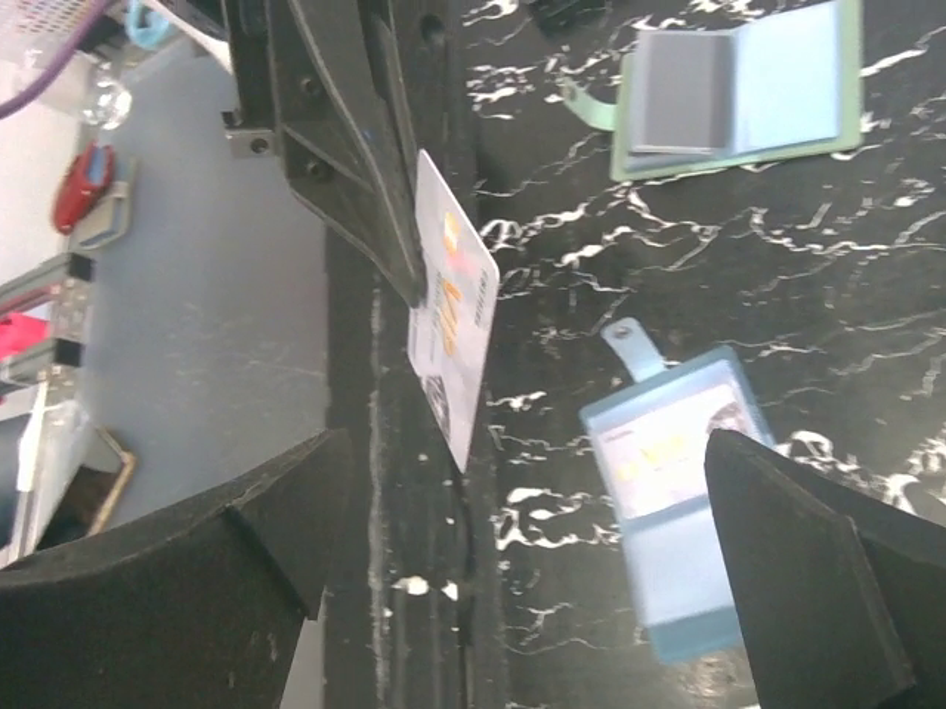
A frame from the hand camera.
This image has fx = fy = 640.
How far sideways must you move the gripper to be aligned with the white credit card located at (450, 321)? (Unit: centimeters) Just the number. Count right as positive.
-2.2
How far is the white credit card located at (450, 321) beyond where the jaws currently end, along the gripper axis? (Unit: centimeters) Just the number.
4.3
